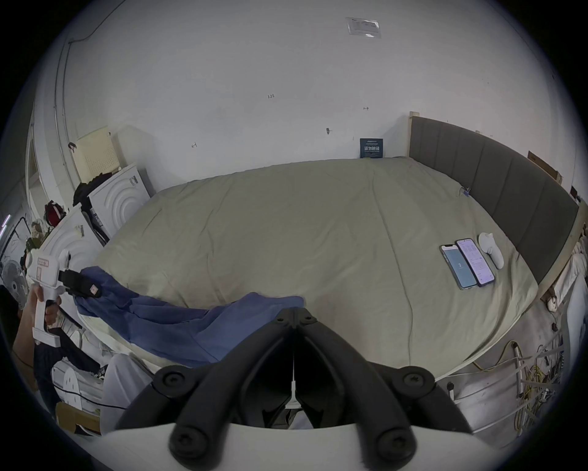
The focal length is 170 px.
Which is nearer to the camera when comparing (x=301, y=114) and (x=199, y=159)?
(x=301, y=114)

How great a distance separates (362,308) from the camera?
304mm

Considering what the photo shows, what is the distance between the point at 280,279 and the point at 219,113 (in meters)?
1.179

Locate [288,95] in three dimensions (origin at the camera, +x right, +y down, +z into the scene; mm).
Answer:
(-39, -881, 867)

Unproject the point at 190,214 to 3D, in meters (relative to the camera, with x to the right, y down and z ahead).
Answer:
(-0.470, -0.097, 0.692)

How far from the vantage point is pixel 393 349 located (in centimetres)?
23.0

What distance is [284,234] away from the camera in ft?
1.645

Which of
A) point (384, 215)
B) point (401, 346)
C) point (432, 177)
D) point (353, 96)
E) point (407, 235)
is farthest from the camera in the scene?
point (353, 96)

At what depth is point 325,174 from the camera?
0.807 metres

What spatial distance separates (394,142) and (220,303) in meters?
1.380

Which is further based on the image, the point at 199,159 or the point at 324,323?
the point at 199,159

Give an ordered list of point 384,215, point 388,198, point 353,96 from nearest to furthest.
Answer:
point 384,215, point 388,198, point 353,96

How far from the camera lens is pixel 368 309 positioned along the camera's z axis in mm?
300

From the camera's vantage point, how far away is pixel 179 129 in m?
0.969

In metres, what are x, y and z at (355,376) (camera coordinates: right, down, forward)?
(0.021, 0.049, 0.045)

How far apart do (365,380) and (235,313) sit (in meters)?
0.269

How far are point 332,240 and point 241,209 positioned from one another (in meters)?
0.377

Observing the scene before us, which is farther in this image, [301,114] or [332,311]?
[301,114]

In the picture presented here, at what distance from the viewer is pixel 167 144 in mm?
1030

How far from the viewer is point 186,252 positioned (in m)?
0.493

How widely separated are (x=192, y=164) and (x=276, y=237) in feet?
3.774

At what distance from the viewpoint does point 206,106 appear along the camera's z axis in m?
0.882

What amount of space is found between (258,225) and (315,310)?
332 mm
